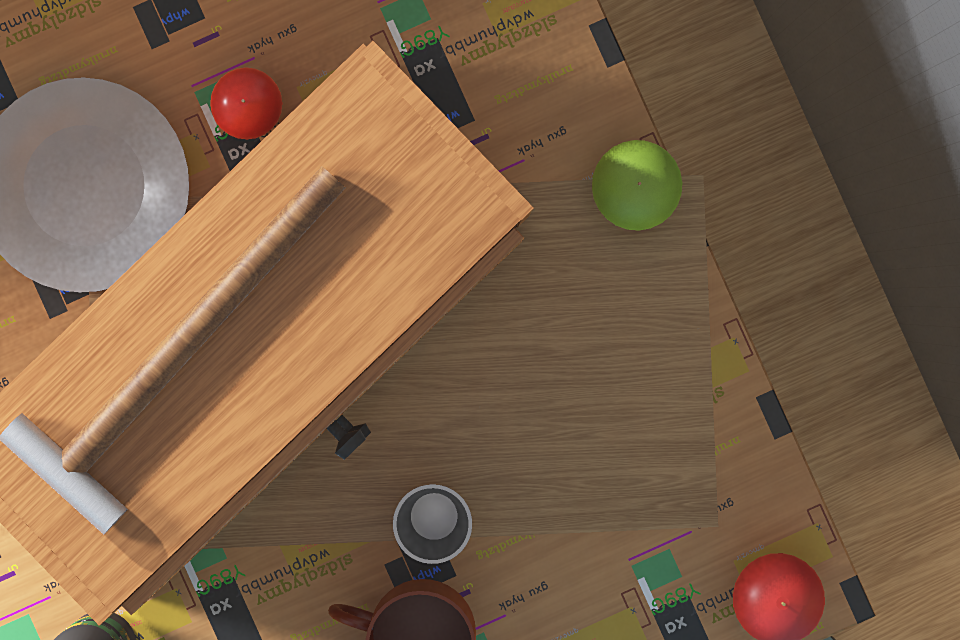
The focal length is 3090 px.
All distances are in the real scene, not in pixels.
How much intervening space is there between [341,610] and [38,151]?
472mm

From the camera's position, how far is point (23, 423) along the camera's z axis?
237.1cm

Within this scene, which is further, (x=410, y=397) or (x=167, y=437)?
(x=410, y=397)

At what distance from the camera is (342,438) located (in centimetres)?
245.4

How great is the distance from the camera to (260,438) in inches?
94.25

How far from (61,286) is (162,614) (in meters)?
0.294

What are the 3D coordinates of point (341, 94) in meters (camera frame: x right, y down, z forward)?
(-0.107, -0.175, 2.392)

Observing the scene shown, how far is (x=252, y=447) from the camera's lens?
239.4 centimetres

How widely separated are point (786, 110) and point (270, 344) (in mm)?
1277

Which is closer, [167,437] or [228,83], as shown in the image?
[167,437]

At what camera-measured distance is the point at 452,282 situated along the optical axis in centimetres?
239.3

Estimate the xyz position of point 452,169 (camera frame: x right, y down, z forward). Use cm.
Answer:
(-2.1, -11.7, 239.2)

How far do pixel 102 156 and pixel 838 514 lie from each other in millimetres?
1214

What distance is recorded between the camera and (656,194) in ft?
8.454

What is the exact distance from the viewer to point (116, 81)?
2.645 metres

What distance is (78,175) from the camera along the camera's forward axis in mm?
2640

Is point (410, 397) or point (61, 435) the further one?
point (410, 397)
